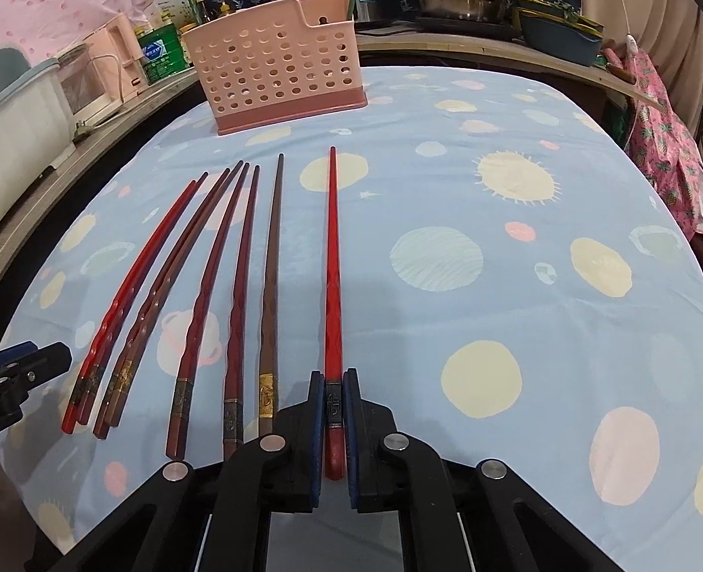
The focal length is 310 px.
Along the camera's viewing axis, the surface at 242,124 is 32.6 cm out.
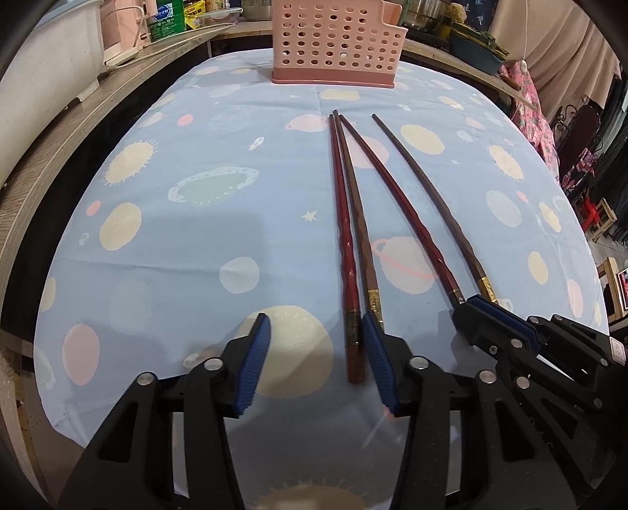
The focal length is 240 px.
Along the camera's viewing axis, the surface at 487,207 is 18.2 cm out.
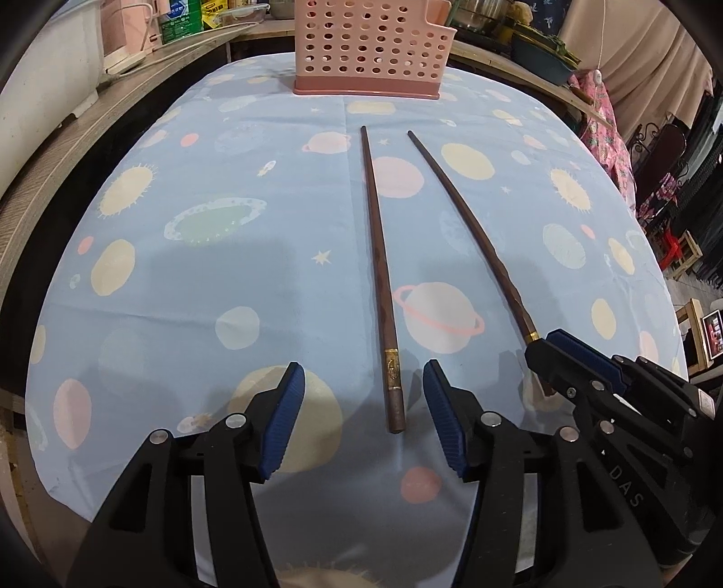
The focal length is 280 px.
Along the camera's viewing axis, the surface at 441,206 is 18.5 cm out.
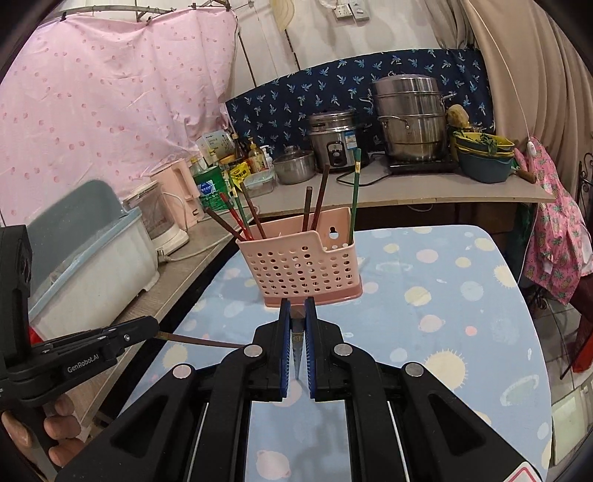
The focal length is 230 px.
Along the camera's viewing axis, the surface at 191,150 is 97.7 cm out.
